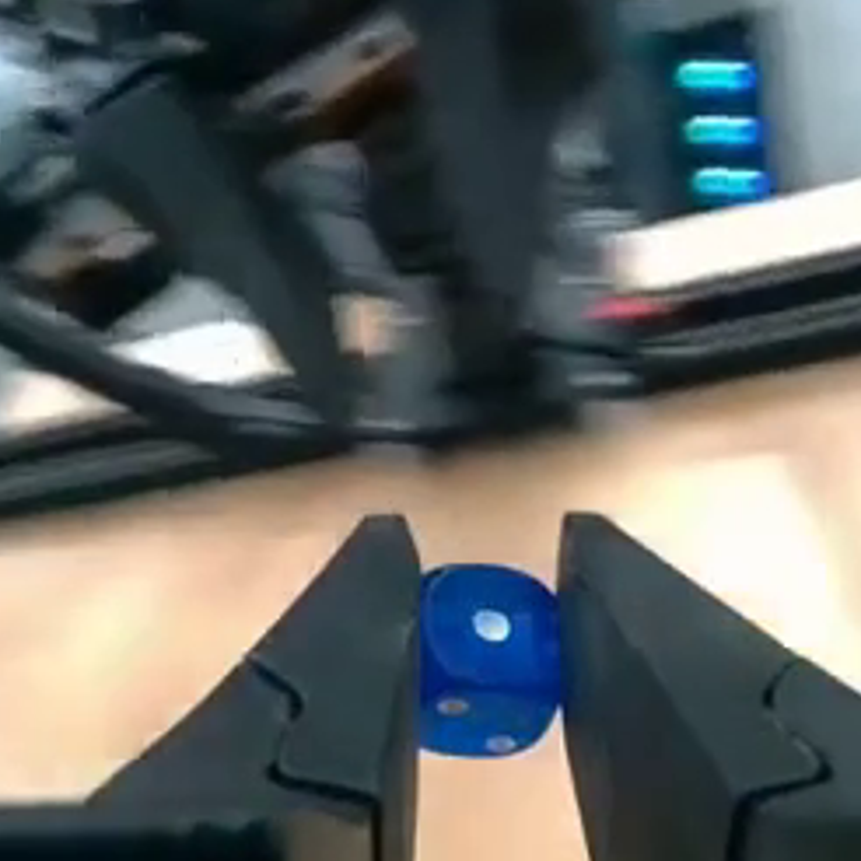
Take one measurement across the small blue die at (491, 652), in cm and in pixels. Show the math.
True size ≈ 1.7 cm
Edge pixels: (491, 565), (491, 757)
Size in pixels = 757 − 565 = 192 px
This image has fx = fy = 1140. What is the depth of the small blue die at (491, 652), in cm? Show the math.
Depth = focal length × true size ÷ size in pixels = 1140 × 1.7 ÷ 192 = 10.1 cm
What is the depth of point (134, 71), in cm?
22.4
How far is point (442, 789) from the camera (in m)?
0.382
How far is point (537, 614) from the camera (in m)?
0.102
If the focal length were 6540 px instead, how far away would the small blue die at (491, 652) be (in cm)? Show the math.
Depth = focal length × true size ÷ size in pixels = 6540 × 1.7 ÷ 192 = 57.9 cm
